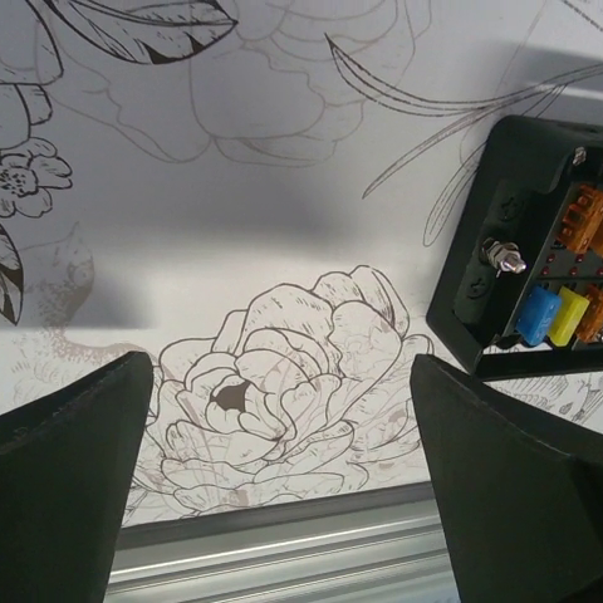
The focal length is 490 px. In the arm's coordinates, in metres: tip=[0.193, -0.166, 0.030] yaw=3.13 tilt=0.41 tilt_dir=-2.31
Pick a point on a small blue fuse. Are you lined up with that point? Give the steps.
Small blue fuse: pixel (540, 308)
Spot straight below the gripper: (246, 314)
Error right in the image ≈ 0.093 m
Error up in the image ≈ 0.005 m
Image right, in the arm's axes = (cos(yaw), sin(yaw)) = (cos(3.13), sin(3.13)) = (-1.000, 0.012)
Image up, in the arm's axes = (-sin(yaw), cos(yaw)) = (-0.012, -1.000)
Move = error right × image right + error up × image up = 0.093 × (-1.000, 0.012) + 0.005 × (-0.012, -1.000) = (-0.093, -0.004) m
New position = tip + move = (0.193, -0.166) + (-0.093, -0.004) = (0.100, -0.170) m
Length of the move = √((-0.093)² + (-0.004)²) = 0.093 m
Lined up (within 0.02 m)? 0.093 ≥ 0.02, so no
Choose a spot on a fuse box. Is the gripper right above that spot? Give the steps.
Fuse box: pixel (574, 210)
Spot straight below the gripper: (246, 314)
Error right in the image ≈ 0.098 m
Error up in the image ≈ 0.039 m
Image right, in the arm's axes = (cos(yaw), sin(yaw)) = (cos(3.13), sin(3.13)) = (-1.000, 0.012)
Image up, in the arm's axes = (-sin(yaw), cos(yaw)) = (-0.012, -1.000)
Move = error right × image right + error up × image up = 0.098 × (-1.000, 0.012) + 0.039 × (-0.012, -1.000) = (-0.098, -0.038) m
New position = tip + move = (0.193, -0.166) + (-0.098, -0.038) = (0.095, -0.204) m
Length of the move = √((-0.098)² + (-0.038)²) = 0.105 m
Lined up (within 0.02 m)? 0.105 ≥ 0.02, so no
